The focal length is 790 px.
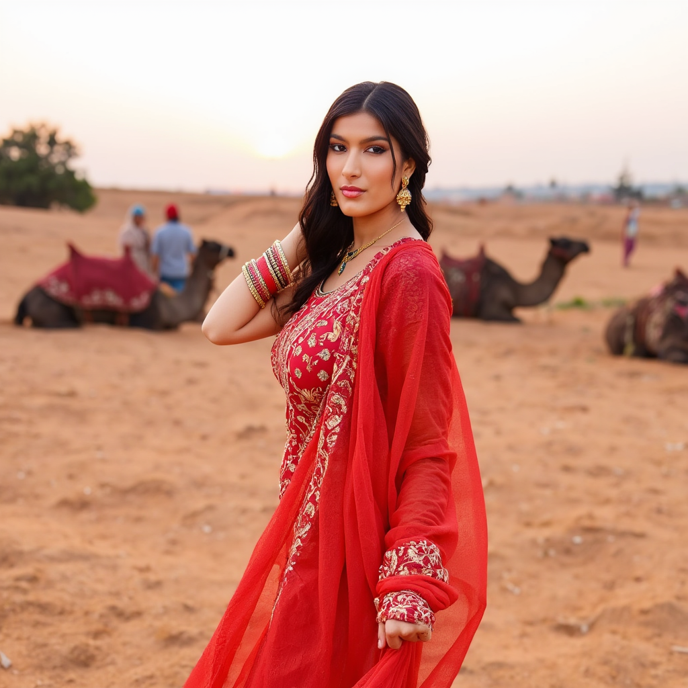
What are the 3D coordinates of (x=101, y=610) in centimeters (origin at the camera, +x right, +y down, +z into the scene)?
(-113, 124, 370)

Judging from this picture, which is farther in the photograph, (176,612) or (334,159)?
(176,612)

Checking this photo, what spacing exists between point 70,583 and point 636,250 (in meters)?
29.0

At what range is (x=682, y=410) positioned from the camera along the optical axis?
7.30m

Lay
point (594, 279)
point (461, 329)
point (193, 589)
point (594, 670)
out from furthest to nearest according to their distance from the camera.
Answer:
point (594, 279), point (461, 329), point (193, 589), point (594, 670)

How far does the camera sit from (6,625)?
3494mm

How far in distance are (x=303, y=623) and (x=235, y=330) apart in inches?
32.8

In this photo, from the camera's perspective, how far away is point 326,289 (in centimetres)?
217

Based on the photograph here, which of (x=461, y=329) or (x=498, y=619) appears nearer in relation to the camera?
(x=498, y=619)

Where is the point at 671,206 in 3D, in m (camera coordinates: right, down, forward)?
(23.85, -10.00, 57.66)

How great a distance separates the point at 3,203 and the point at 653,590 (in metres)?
37.8

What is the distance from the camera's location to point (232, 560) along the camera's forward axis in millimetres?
4402

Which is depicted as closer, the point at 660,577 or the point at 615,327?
the point at 660,577

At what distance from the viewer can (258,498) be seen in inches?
205

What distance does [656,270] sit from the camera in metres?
22.9

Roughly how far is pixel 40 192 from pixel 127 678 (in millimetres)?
36192

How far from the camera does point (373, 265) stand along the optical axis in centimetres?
202

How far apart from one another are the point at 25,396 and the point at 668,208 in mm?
55167

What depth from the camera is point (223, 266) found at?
20.7 metres

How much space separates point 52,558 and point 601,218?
37647mm

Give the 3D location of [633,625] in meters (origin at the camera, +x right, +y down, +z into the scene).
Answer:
(1.37, 1.33, 3.74)

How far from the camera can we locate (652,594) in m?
4.00

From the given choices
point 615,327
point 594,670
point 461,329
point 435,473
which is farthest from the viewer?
point 461,329
